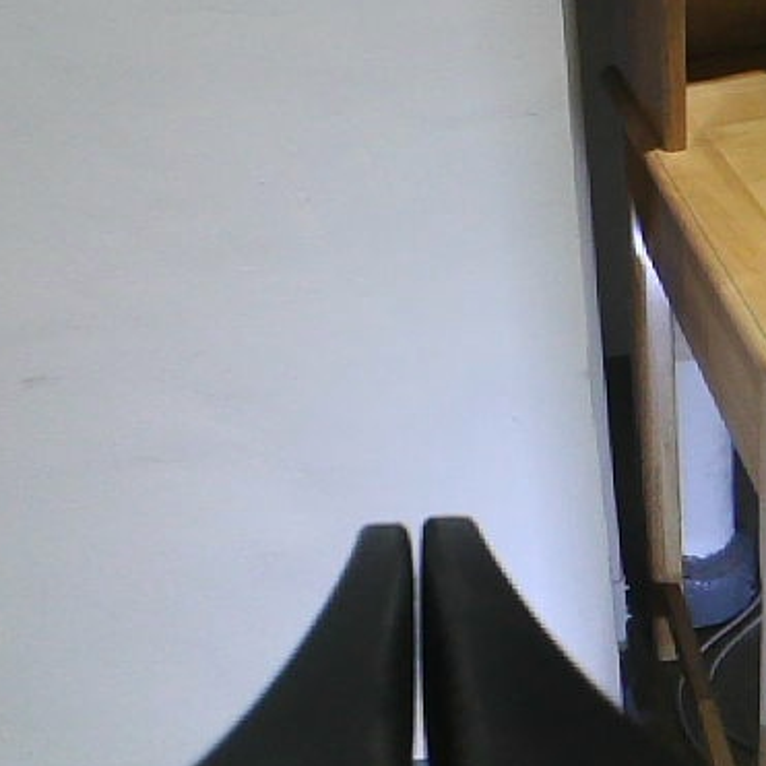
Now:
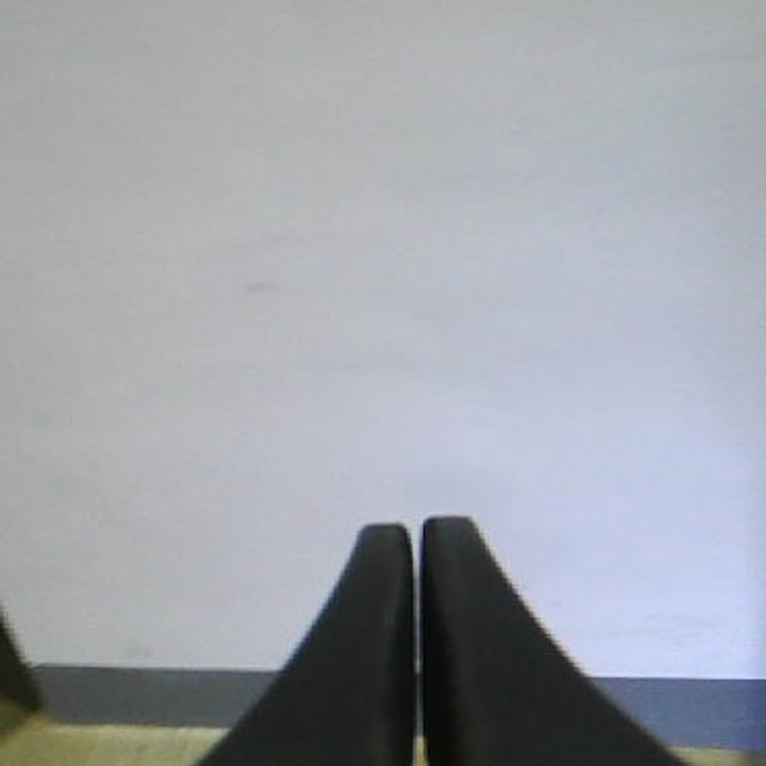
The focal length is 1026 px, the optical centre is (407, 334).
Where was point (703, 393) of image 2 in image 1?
[523, 456]
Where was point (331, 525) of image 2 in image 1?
[142, 628]
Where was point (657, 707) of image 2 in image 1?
out of view
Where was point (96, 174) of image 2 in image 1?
out of view
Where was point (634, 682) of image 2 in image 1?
hidden
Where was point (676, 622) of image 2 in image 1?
hidden
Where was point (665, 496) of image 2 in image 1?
hidden
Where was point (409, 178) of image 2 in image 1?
[191, 252]
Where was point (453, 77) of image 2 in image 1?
[227, 142]
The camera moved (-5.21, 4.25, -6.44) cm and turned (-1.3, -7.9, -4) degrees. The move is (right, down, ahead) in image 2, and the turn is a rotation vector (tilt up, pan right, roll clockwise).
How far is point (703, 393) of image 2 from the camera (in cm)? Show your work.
Same point in image 1: (523, 456)
Lens distortion: small
Corrected for the turn = (523, 456) rotated by (1.3, 7.9, 4) degrees = (661, 448)
Shift in y = 448 - 393 = 55 px
Pixels from centre = 448 - 334 = 114 px
Depth = (focal length * move down - pixels from centre * move ahead) / shift = (1026 * 4.25 - 114 * (-6.44)) / 55 = (4360.5 - (-734.16)) / 55 = 5094.66 / 55 = 92.6 cm
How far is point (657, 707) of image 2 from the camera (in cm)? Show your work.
Same point in image 1: out of view, so can't triangulate
Estimated depth ≈ 117.3 cm
